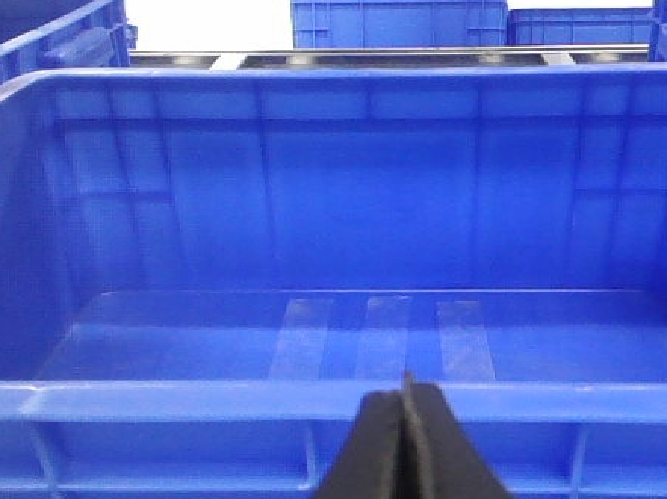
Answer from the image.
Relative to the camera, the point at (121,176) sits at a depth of 19.3 in.
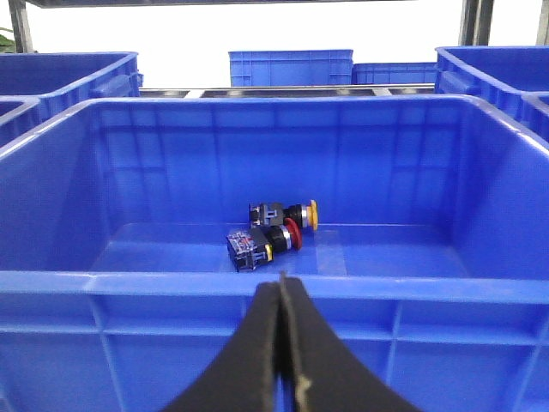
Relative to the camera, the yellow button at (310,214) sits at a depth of 18.7 in.
